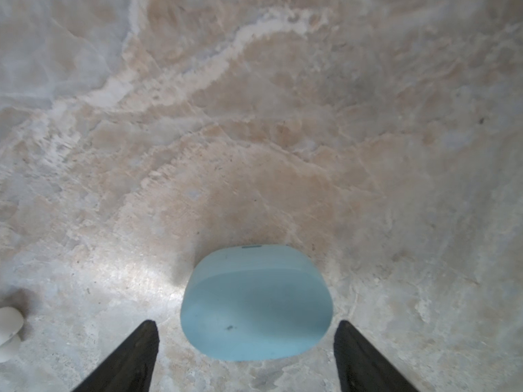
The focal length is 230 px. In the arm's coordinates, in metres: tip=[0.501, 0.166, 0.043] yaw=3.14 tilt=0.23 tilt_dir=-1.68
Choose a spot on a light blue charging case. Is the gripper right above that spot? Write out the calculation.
Light blue charging case: at (254, 301)
Going straight down, the gripper lands at: (238, 335)
Offset right in the image ~ 0.006 m
Offset up in the image ~ 0.018 m
Image right, in the arm's axes = (cos(yaw), sin(yaw)) = (cos(3.14), sin(3.14)) = (-1.000, 0.002)
Image up, in the arm's axes = (-sin(yaw), cos(yaw)) = (-0.002, -1.000)
Move = offset right * image right + offset up * image up = 0.006 * (-1.000, 0.002) + 0.018 * (-0.002, -1.000) = (-0.006, -0.018) m
New position = tip + move = (0.501, 0.166) + (-0.006, -0.018) = (0.495, 0.148) m
Length of the move = sqrt((-0.006)**2 + (-0.018)**2) = 0.019 m
Lined up (within 0.02 m)? 0.019 < 0.02, so yes
